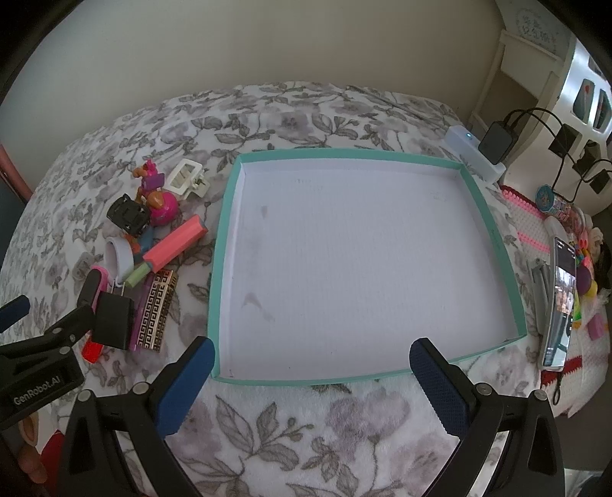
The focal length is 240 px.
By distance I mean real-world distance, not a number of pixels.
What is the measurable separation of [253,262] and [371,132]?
258 millimetres

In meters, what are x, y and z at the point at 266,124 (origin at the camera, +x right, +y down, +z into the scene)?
(-0.067, -0.224, 0.309)

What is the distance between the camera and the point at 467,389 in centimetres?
6.0

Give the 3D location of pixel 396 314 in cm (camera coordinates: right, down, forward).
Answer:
(7.6, 3.9, 19.5)

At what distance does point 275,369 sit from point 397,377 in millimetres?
103

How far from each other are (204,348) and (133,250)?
0.636 ft

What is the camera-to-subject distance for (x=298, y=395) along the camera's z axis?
0.556ft

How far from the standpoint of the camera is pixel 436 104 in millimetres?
375

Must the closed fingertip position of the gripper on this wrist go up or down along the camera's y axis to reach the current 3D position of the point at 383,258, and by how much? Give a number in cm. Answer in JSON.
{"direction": "up", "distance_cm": 4.7}

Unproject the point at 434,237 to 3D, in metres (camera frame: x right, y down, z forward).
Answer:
(0.134, -0.034, 0.228)

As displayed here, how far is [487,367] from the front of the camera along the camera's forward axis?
0.17m

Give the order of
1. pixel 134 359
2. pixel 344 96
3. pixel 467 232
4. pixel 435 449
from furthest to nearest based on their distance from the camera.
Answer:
pixel 344 96
pixel 467 232
pixel 134 359
pixel 435 449

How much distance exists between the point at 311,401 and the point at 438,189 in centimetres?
28.0

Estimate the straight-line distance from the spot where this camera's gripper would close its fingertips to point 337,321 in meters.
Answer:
0.07

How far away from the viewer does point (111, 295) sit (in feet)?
0.53

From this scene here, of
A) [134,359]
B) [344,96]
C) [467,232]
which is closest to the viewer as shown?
[134,359]

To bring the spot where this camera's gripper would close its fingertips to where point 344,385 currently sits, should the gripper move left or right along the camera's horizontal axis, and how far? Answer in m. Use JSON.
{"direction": "right", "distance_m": 0.026}

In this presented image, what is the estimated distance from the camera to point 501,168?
257mm

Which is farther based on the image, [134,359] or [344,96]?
[344,96]

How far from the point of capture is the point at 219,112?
1.109 ft

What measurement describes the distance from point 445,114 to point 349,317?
1.582 ft

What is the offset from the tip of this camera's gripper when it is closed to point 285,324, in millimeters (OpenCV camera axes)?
(-21, 9, 62)

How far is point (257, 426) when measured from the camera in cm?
15.7

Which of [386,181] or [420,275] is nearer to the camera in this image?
[420,275]

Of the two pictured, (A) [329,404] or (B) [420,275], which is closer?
(A) [329,404]

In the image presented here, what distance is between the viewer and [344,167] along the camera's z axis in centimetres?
26.1

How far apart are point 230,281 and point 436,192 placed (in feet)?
0.85
